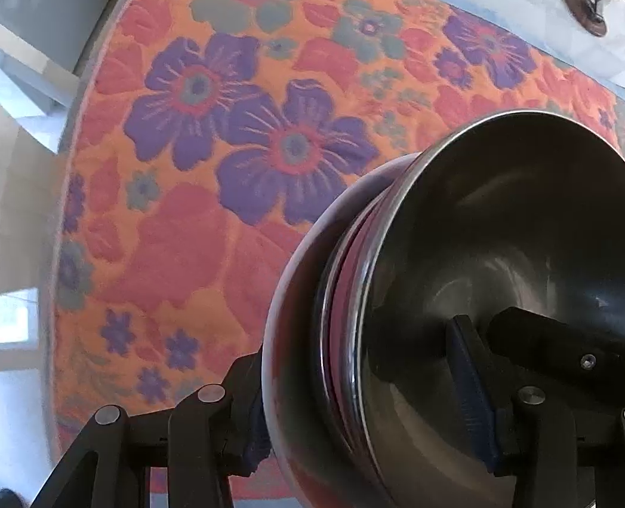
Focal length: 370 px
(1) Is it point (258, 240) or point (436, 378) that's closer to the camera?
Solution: point (436, 378)
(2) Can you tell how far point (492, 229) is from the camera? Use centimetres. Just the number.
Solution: 12.2
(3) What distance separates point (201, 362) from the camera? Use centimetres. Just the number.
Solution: 23.0
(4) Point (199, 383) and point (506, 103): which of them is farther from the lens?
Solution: point (506, 103)
